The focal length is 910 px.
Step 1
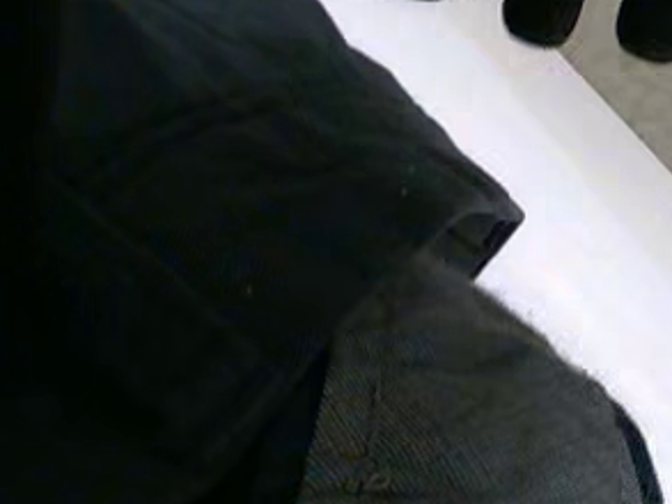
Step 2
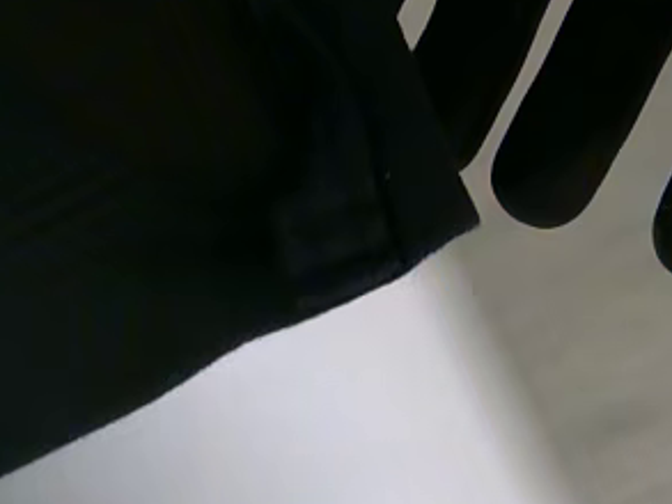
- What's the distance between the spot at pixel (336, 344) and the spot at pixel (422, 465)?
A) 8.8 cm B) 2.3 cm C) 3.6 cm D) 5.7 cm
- A
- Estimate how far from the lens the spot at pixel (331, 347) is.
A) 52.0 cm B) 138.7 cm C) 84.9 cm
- A
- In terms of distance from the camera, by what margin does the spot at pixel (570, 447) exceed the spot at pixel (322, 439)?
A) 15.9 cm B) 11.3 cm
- A
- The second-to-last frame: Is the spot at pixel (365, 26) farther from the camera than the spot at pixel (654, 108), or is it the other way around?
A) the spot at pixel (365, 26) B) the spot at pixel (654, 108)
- B
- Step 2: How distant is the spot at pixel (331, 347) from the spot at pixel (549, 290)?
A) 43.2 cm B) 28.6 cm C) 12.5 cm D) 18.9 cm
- D
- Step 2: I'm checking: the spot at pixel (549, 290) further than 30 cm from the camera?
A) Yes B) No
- A
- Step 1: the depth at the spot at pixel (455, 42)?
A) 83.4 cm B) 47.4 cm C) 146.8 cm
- B
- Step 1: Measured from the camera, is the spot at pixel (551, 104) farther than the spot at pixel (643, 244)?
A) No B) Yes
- B
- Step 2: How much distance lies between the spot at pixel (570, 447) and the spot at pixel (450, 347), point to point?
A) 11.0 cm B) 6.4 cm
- A
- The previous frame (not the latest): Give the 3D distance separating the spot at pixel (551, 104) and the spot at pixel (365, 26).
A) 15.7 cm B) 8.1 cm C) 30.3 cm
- A
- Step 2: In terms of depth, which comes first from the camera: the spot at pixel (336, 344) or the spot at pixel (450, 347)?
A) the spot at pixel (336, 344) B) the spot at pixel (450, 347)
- A
